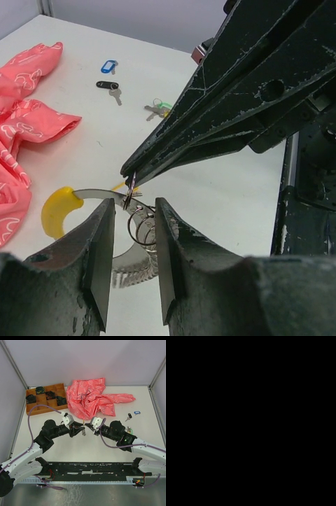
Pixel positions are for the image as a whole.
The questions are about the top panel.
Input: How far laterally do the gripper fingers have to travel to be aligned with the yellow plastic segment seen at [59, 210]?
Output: 47 mm left
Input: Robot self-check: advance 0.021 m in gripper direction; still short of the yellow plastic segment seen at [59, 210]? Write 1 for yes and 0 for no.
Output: 0
